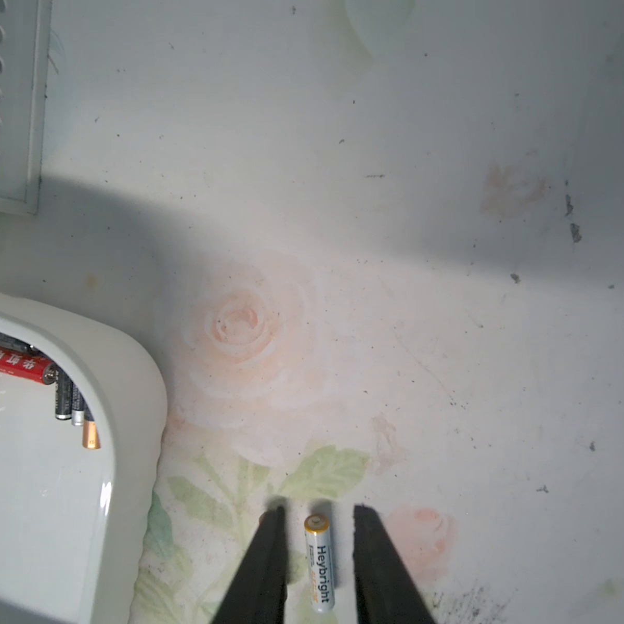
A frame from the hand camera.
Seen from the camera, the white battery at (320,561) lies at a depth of 7.6 inches.
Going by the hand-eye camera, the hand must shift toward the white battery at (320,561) down.
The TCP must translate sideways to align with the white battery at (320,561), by 0.2 inches to the right.
